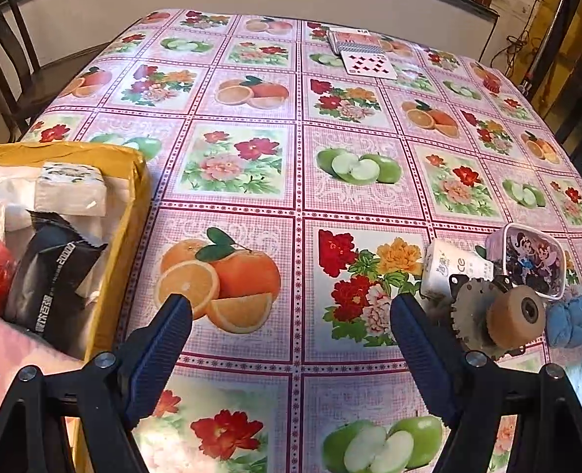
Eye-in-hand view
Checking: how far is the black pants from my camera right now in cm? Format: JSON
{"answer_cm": null}

Say the depth of the black pack. In cm, please. Format: JSON
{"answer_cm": 13.6}

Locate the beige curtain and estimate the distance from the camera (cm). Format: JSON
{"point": null, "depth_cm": null}

